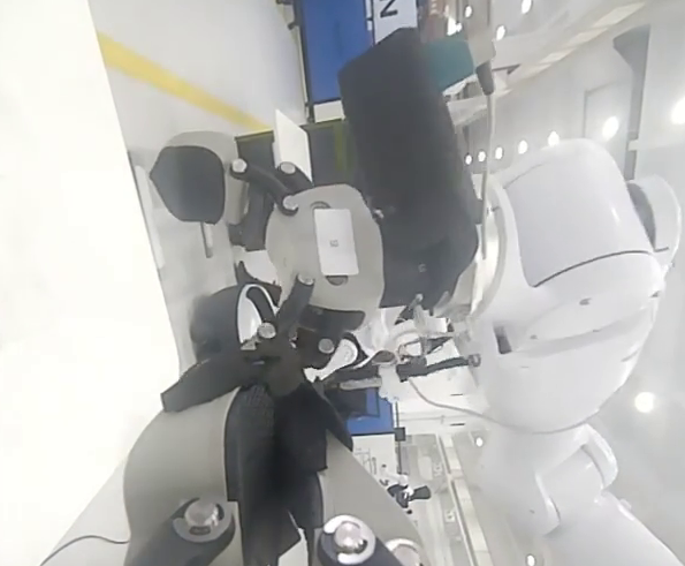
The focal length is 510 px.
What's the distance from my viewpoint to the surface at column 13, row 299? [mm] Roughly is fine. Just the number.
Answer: 351
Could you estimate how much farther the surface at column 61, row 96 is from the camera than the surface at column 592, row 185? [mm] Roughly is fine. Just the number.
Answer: 153
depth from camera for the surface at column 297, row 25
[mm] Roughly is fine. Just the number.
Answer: 5806
